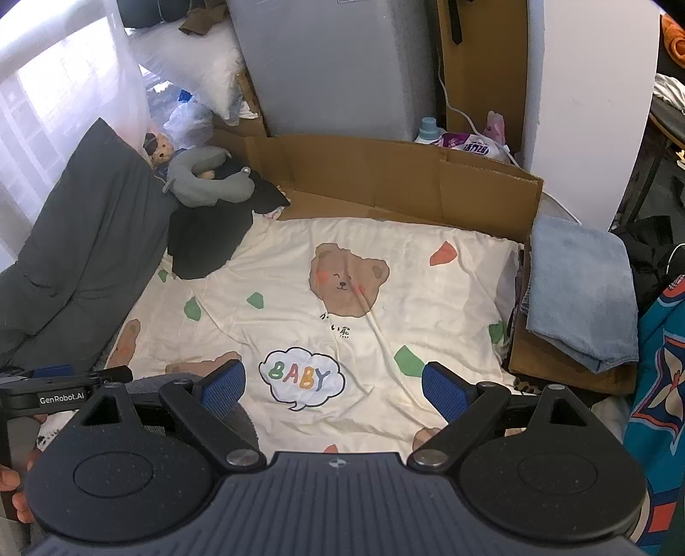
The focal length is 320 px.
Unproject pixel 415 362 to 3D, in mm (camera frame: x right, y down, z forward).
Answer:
(144, 132, 597)

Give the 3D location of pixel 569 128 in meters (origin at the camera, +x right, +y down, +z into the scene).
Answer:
(0.437, -0.312, 0.444)

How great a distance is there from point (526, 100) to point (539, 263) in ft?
1.73

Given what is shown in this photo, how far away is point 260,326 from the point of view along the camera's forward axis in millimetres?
717

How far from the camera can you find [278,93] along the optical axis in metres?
0.79

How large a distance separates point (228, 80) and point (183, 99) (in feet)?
1.09

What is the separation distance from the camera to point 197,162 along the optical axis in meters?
0.91

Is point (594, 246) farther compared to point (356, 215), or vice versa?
point (356, 215)

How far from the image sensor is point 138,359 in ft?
2.42

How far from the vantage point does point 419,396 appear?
1.812 ft

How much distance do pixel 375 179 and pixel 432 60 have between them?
424 mm

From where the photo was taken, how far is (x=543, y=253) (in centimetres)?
50.4

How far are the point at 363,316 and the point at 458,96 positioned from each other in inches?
27.64

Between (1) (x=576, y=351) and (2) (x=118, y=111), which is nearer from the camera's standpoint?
(1) (x=576, y=351)

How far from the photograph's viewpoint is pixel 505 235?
0.71 metres

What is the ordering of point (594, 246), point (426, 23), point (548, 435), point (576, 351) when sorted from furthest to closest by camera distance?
point (426, 23)
point (594, 246)
point (576, 351)
point (548, 435)

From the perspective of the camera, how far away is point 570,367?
0.45 meters

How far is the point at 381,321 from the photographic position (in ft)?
2.19

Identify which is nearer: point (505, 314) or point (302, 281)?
point (505, 314)

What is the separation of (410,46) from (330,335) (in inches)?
28.45

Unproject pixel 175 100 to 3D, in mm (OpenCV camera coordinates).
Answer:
(-605, -708, 932)

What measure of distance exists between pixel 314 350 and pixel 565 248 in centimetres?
54.2

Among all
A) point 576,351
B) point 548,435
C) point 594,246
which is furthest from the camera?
point 594,246
